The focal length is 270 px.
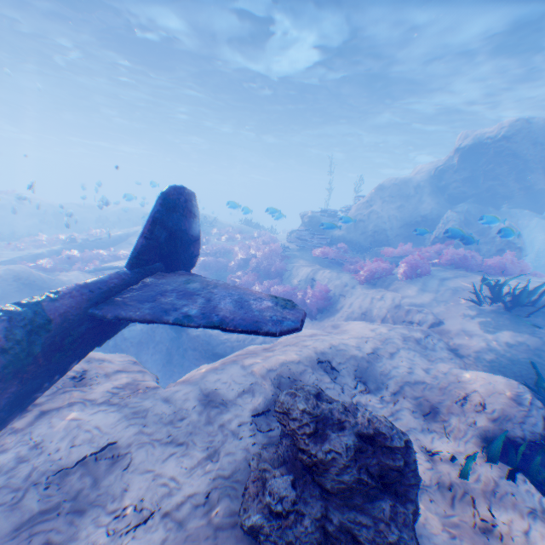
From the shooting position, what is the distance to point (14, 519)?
7.55ft

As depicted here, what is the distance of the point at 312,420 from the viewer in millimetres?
2512

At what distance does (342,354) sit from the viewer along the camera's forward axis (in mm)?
5227

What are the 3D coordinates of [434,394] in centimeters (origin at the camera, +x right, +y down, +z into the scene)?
(282, 212, 473)

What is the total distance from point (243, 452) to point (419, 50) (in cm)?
1971

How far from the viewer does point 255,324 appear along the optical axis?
3.37m

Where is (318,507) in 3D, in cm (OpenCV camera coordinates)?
(37, 193, 224)

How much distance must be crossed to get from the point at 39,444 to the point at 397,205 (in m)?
15.9

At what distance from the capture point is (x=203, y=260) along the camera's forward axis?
617 inches

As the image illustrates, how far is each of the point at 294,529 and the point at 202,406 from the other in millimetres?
1846

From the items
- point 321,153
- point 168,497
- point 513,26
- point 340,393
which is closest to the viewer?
point 168,497

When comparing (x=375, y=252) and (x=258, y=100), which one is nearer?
(x=375, y=252)

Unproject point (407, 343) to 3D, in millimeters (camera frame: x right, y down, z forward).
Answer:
(3028, 1595, 6113)

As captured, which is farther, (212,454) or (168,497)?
(212,454)

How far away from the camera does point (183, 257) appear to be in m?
5.28

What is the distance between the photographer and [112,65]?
19.2 meters

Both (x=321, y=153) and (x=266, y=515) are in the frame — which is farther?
(x=321, y=153)

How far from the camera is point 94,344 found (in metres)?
3.48

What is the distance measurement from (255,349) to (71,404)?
2.82 metres

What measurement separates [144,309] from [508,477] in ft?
15.5

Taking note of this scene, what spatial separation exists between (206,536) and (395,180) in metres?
16.8

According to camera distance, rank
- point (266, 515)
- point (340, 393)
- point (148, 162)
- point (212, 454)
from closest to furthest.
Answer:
point (266, 515), point (212, 454), point (340, 393), point (148, 162)

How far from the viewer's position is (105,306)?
11.1 ft
